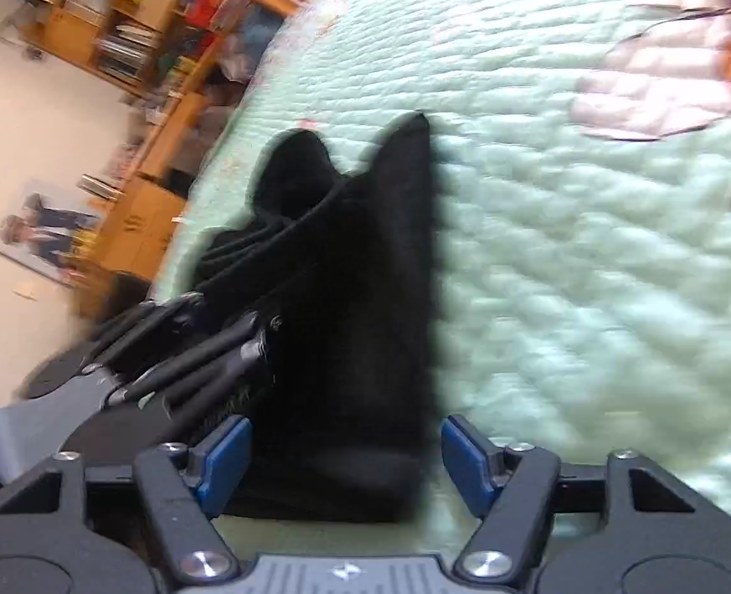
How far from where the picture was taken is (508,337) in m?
0.156

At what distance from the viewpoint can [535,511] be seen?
0.224ft

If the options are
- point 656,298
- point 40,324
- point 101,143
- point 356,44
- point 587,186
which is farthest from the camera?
point 101,143

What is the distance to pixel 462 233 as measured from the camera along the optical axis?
0.652 ft

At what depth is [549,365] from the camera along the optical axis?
0.137 metres

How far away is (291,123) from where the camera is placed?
2.024 ft

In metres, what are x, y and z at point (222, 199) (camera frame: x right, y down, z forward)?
(-0.247, -0.169, 0.800)

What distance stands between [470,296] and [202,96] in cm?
226.8

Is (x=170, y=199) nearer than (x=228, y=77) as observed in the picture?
Yes

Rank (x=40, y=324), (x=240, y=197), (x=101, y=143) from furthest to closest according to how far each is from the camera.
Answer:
(x=101, y=143) → (x=40, y=324) → (x=240, y=197)

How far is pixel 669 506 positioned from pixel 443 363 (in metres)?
0.115

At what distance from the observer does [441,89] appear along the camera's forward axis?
0.924ft

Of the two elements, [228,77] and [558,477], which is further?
[228,77]

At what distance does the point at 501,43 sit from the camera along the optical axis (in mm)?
246

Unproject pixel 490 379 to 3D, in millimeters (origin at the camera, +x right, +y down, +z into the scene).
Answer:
(41, 27, 155)

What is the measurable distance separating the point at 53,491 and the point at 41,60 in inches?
123.22

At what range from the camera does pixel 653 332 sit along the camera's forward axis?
0.111m

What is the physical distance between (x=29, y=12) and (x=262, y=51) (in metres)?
1.614

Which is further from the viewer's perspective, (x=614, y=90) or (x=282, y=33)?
(x=282, y=33)

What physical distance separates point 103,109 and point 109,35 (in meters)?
0.444

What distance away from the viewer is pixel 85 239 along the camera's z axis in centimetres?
192.4

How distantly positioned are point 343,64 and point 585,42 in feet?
1.395

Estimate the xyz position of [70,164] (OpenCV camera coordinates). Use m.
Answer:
(-1.525, -0.702, 2.104)
